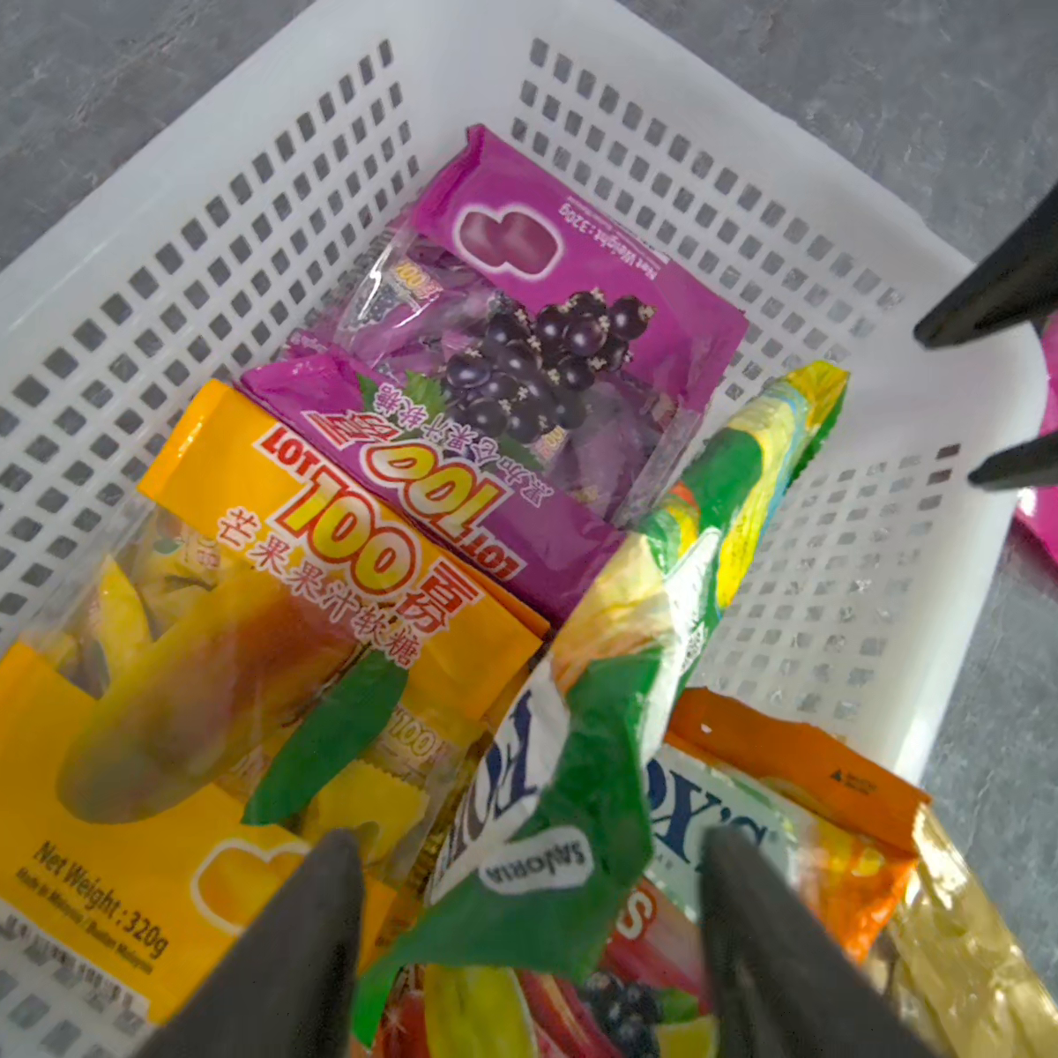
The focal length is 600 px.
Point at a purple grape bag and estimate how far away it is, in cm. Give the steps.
Position in the image: (507, 376)
Edge pixels: (399, 507), (610, 220)
Size in pixels = √((610 - 399)² + (507 - 220)²) = 356 px
True size ≈ 12.5 cm
Distance from the camera = focal length × true size / size in pixels = 600 × 12.5 / 356 = 21.1 cm
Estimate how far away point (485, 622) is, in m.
0.18
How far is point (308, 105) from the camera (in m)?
0.20
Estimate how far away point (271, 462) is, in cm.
18.5
